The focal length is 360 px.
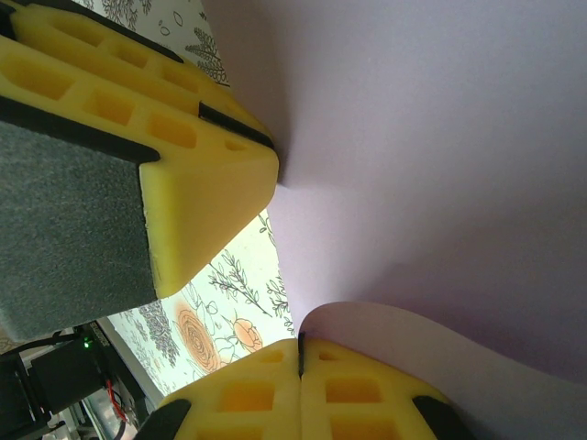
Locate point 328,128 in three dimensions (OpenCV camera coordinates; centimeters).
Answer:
(0.7, -2.1, 8.2)

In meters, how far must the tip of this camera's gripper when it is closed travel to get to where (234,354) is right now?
0.076

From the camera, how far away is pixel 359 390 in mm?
71

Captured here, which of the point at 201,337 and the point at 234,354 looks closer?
the point at 234,354

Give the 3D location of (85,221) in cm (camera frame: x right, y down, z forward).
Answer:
(-3.6, 0.0, 6.1)

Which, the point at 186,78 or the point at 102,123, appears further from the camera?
the point at 186,78

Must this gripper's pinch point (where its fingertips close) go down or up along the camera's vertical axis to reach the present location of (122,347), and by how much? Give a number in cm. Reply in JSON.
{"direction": "down", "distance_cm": 8.8}

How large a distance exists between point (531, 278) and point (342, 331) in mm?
39

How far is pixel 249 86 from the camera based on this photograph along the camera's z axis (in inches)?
3.83

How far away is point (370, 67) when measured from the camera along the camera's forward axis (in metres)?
0.070

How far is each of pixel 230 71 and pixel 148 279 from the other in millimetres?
62

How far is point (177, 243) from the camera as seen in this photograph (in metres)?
0.070

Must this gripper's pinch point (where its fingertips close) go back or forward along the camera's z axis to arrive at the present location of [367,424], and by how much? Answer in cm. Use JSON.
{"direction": "back", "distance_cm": 3.5}

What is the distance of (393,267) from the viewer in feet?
0.266

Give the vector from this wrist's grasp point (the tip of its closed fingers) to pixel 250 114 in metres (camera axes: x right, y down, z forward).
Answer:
(-0.014, -0.064, 0.005)

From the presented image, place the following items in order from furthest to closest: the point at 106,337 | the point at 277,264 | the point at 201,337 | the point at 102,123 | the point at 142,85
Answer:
the point at 106,337
the point at 201,337
the point at 277,264
the point at 142,85
the point at 102,123

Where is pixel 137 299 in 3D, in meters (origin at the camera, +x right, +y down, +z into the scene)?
(-0.034, 0.017, 0.077)

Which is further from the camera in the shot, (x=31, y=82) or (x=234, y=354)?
(x=234, y=354)

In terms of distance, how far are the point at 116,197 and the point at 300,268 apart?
0.191 feet

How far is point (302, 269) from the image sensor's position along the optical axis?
0.105 m

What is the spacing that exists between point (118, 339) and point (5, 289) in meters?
0.321

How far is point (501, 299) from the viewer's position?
2.57 inches

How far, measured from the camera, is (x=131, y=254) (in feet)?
0.224

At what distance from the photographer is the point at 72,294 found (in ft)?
0.233

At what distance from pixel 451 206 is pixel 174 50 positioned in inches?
4.00

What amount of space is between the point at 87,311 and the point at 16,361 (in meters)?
0.378

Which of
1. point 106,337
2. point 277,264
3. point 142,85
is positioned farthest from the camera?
point 106,337
